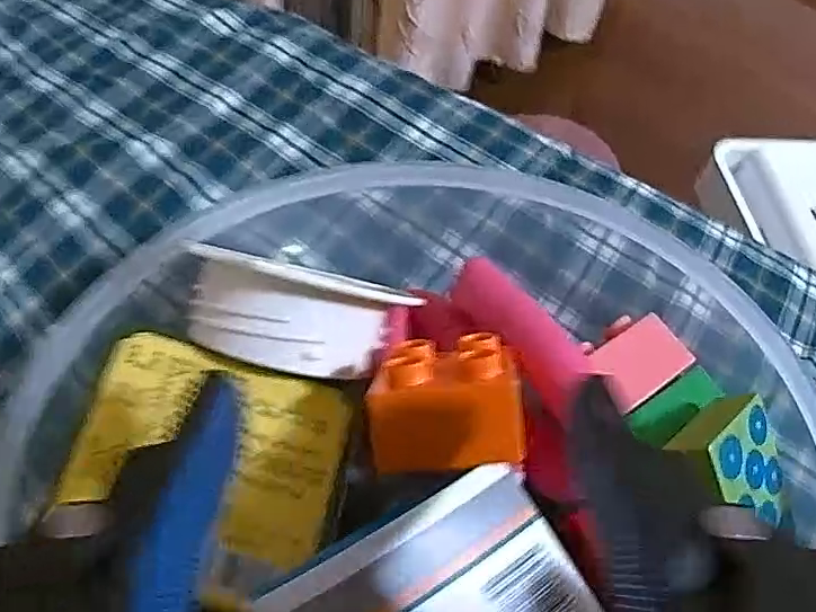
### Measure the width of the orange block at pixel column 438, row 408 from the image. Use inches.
1.3

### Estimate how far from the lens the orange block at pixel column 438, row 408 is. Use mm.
141

